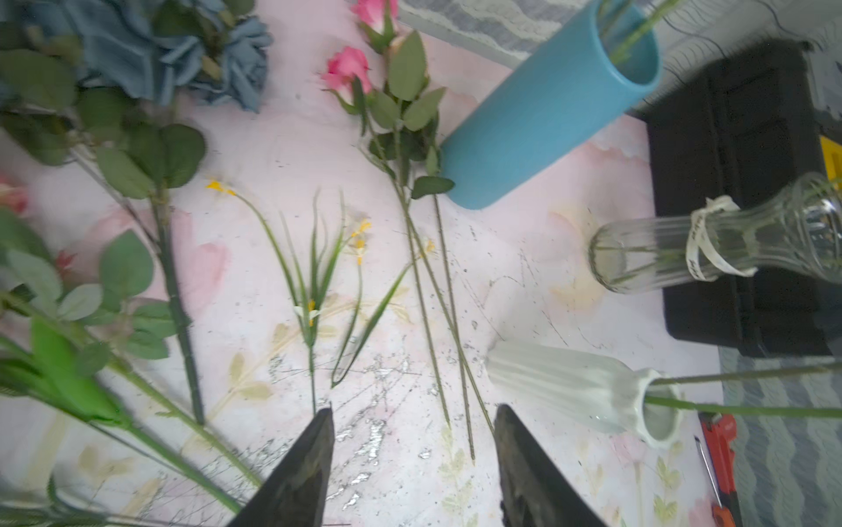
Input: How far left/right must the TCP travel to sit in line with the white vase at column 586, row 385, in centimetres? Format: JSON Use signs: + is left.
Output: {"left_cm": -13.9}
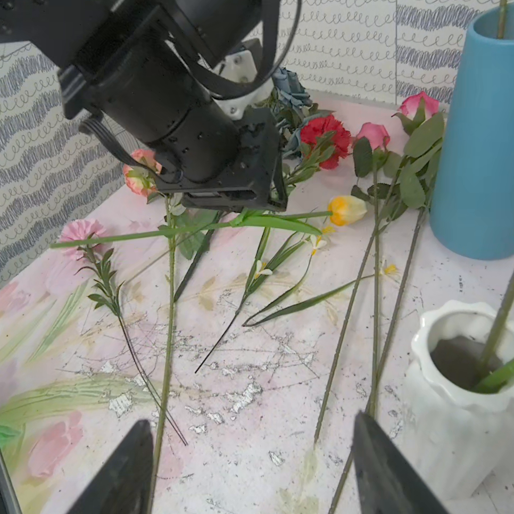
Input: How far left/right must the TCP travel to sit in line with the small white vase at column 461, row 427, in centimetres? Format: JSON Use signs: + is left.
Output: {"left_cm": -9.9}
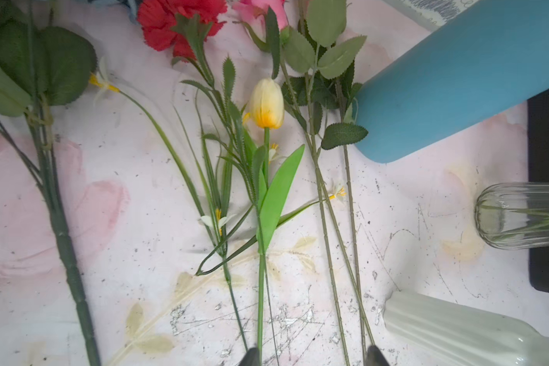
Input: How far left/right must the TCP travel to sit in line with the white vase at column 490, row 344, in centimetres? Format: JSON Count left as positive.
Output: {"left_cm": -15.0}
